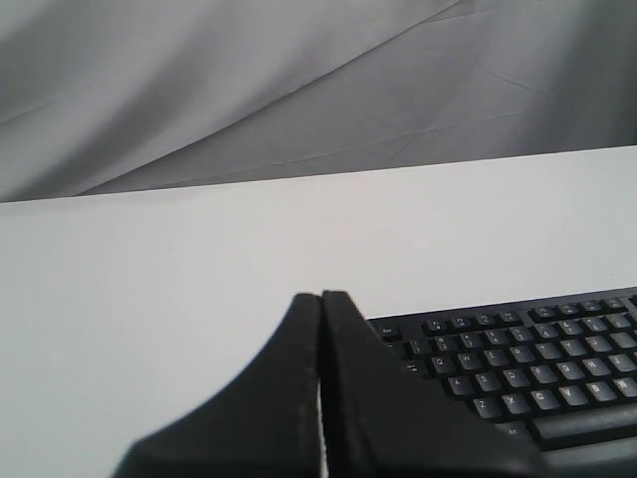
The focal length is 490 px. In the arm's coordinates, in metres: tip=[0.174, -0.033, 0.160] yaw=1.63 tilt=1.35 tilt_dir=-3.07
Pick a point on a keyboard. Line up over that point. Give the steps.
Keyboard: at (519, 364)
Spot straight below the gripper: below the image
Gap right in the image ≈ 0.130 m
Gap up in the image ≈ 0.143 m
Image right, in the arm's axes = (cos(yaw), sin(yaw)) = (cos(1.63), sin(1.63)) = (-0.059, 0.998)
Image up, in the arm's axes = (-sin(yaw), cos(yaw)) = (-0.998, -0.059)
Move = gap right × image right + gap up × image up = 0.130 × (-0.059, 0.998) + 0.143 × (-0.998, -0.059) = (-0.150, 0.121) m
New position = tip + move = (0.174, -0.033) + (-0.150, 0.121) = (0.024, 0.088) m
Distance to move = √((-0.150)² + 0.121²) = 0.193 m
Lined up before moving (within 0.02 m)? 0.193 ≥ 0.02, so no
